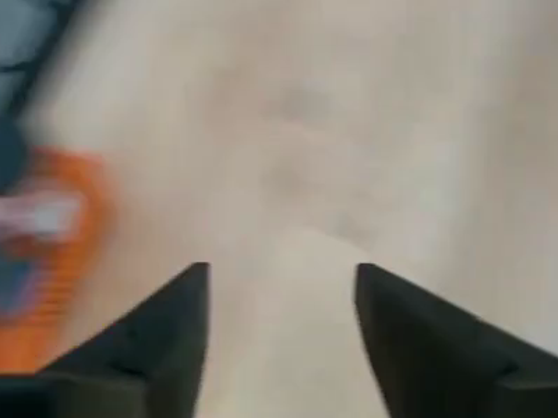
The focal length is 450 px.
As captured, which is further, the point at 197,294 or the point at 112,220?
the point at 112,220

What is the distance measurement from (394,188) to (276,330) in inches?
4.51

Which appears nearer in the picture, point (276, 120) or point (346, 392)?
point (346, 392)

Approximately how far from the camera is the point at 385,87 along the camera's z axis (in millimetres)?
310

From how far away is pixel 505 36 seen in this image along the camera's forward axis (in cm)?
31.5

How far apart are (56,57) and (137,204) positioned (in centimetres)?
12.9

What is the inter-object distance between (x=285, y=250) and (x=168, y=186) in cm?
8.9

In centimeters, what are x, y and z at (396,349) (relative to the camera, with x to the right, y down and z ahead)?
(2.2, 2.6, 8.7)

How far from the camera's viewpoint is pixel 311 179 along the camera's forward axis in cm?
29.6

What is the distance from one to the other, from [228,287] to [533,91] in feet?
0.767

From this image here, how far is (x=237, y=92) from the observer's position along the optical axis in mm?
314

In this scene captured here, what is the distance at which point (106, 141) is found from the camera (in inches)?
12.15

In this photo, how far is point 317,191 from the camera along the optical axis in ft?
0.963

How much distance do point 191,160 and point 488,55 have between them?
0.695 feet

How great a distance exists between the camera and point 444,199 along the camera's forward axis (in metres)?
0.289

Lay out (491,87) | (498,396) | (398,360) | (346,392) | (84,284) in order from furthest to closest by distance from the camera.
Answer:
(491,87) > (84,284) > (346,392) > (398,360) > (498,396)

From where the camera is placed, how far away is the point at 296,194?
0.963 feet

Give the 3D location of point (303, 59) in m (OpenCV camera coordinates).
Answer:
(0.017, -0.106, 0.319)

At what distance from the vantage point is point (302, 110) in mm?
309

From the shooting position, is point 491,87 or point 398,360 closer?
point 398,360

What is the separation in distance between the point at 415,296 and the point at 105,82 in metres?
0.299

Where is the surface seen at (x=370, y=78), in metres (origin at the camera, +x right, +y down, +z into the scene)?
(0.061, -0.089, 0.312)

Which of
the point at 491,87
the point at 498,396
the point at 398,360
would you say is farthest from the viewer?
the point at 491,87
